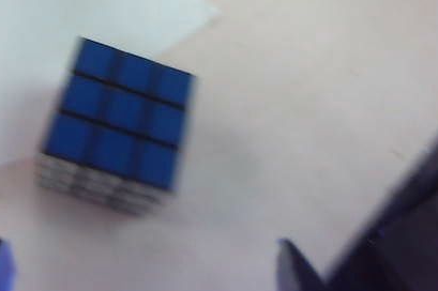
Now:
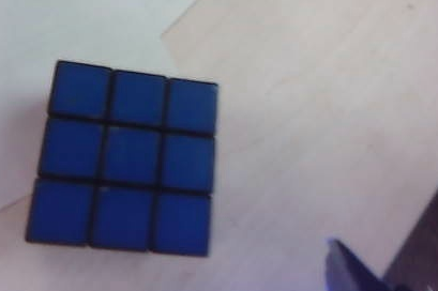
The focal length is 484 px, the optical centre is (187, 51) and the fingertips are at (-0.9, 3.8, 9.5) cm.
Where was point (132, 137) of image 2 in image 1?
[127, 98]
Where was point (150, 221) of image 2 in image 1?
[132, 157]
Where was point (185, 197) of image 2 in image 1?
[160, 146]
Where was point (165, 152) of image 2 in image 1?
[148, 112]
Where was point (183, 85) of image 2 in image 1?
[169, 71]
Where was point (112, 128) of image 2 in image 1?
[115, 90]
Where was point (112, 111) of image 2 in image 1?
[117, 78]
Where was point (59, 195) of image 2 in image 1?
[71, 125]
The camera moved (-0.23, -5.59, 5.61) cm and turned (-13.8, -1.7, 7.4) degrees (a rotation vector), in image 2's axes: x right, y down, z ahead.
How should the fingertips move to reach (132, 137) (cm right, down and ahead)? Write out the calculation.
Match in image 1: (127, 98)
Lens distortion: small
Without the rotation = (127, 98) rotated by (13.8, 1.7, -7.4) degrees = (140, -12)
Disparity in y = -12 − 137 = -149 px
Pixels from centre = -12 − 51 = -63 px
Depth = (focal length × move down − pixels from centre × move ahead) ÷ disparity = (484 × (-5.59) − (-63) × 5.61) ÷ (-149) = (-2705.56 − (-353.43)) ÷ (-149) = -2352.13 ÷ (-149) = 15.8 cm
Right of the camera = (x − centre x) × depth ÷ focal length = (132 − 187) × 15.8 ÷ 484 = -1.8 cm
Down from the camera = (y − centre y) × depth ÷ focal length = (137 − 51) × 15.8 ÷ 484 = 2.8 cm
Offset = (right, down, depth) − fingertips = (-1.8, 2.8, 15.8) − (-0.9, 3.8, 9.5) = (-0.9, -1.0, 6.3) cm
If I closed now, would that point be between the fingertips? no
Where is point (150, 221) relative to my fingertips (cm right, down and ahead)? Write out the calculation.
Match in image 1: (132, 157)
Lens distortion: small
Without the rotation = (132, 157) rotated by (13.8, 1.7, -7.4) degrees = (154, 44)
Disparity in y = 44 − 221 = -177 px
Pixels from centre = 44 − 51 = -7 px
Depth = (focal length × move down − pixels from centre × move ahead) ÷ disparity = (484 × (-5.59) − (-7) × 5.61) ÷ (-177) = (-2705.56 − (-39.27)) ÷ (-177) = -2666.29 ÷ (-177) = 15.1 cm
Right of the camera = (x − centre x) × depth ÷ focal length = (150 − 187) × 15.1 ÷ 484 = -1.2 cm
Down from the camera = (y − centre y) × depth ÷ focal length = (221 − 51) × 15.1 ÷ 484 = 5.3 cm
Offset = (right, down, depth) − fingertips = (-1.2, 5.3, 15.1) − (-0.9, 3.8, 9.5) = (-0.3, 1.5, 5.6) cm
If I closed now, would that point be between the fingertips? no
